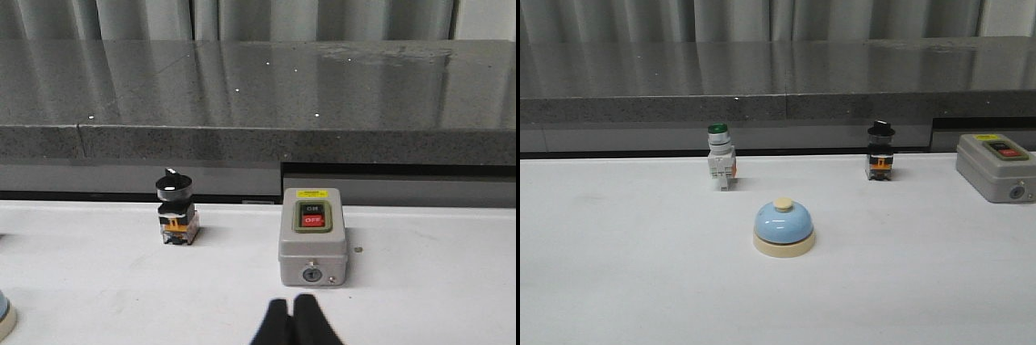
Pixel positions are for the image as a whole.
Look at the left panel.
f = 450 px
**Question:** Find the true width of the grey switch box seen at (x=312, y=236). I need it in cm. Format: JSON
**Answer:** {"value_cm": 5.7}

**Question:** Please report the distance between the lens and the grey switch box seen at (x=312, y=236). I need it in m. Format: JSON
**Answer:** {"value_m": 0.379}

